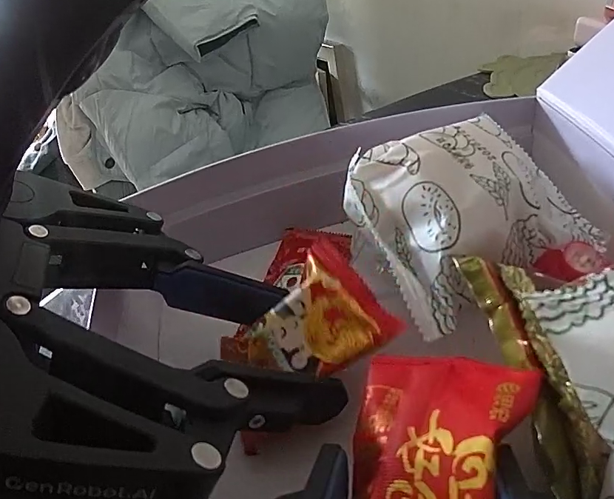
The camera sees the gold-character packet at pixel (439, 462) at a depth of 0.091 m.
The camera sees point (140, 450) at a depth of 0.084 m.
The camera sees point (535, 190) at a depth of 0.164 m.
